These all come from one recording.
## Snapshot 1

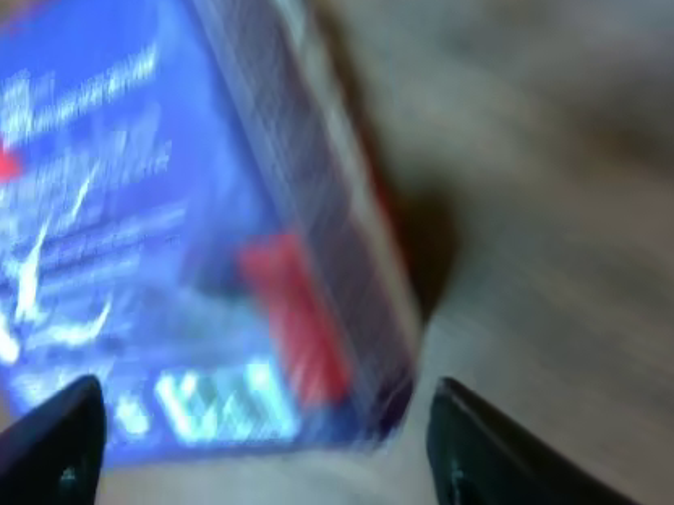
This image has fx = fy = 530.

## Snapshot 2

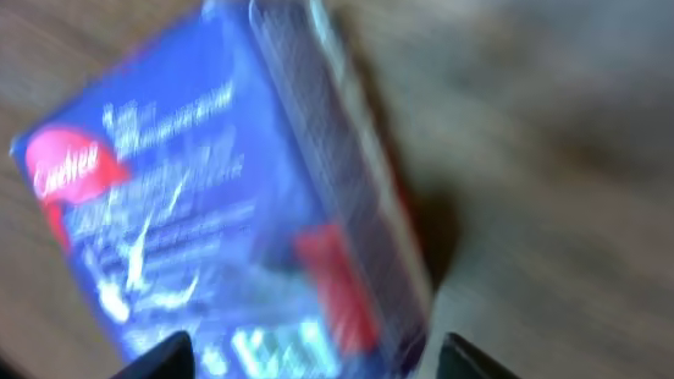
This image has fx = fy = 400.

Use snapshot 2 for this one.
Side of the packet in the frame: left.
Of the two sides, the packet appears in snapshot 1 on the left.
